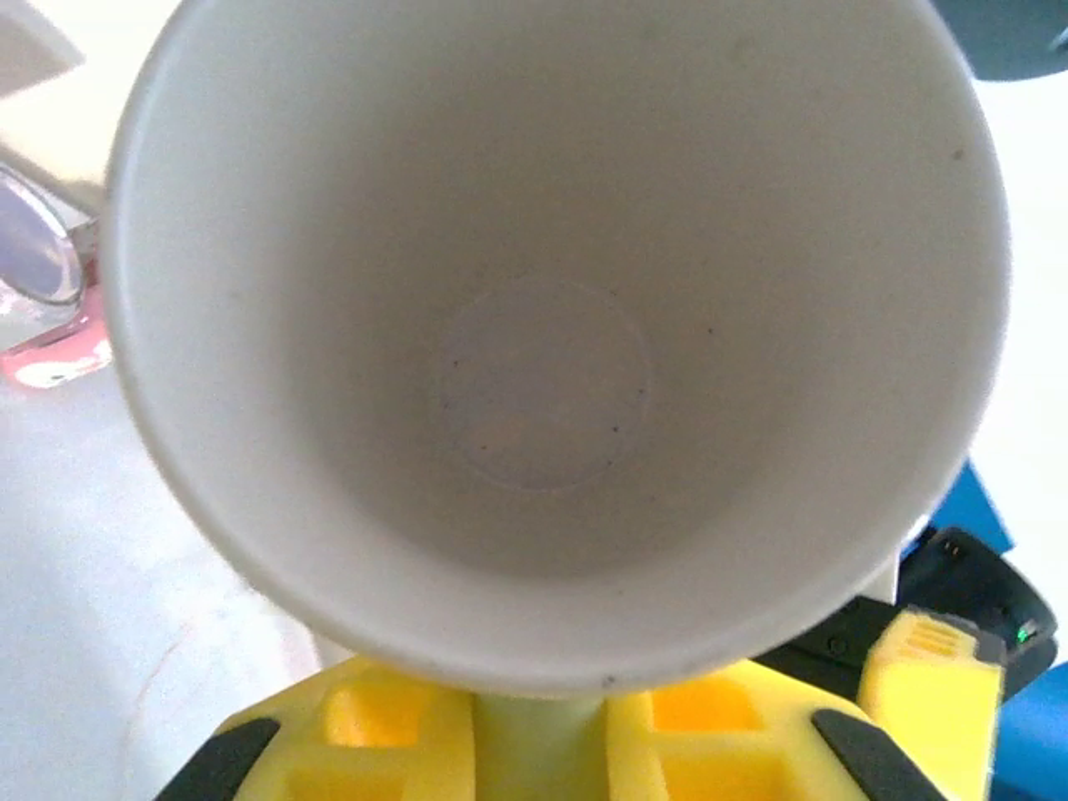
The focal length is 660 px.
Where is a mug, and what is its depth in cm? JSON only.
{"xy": [543, 334], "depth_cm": 13.7}
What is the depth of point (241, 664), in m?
0.54
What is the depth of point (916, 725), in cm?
15.0
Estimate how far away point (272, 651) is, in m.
0.60
